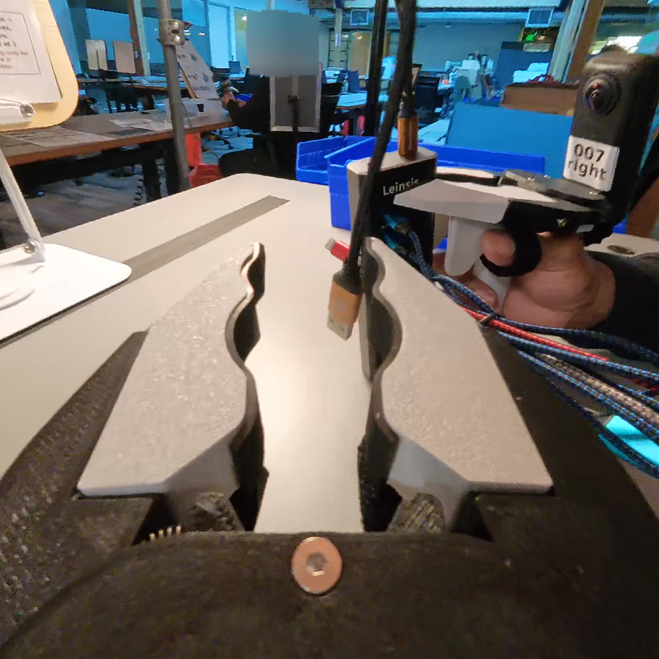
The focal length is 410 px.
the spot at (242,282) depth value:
11 centimeters
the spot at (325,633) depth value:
5 centimeters
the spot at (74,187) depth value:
358 centimeters
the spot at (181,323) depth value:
10 centimeters
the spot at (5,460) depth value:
24 centimeters
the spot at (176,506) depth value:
7 centimeters
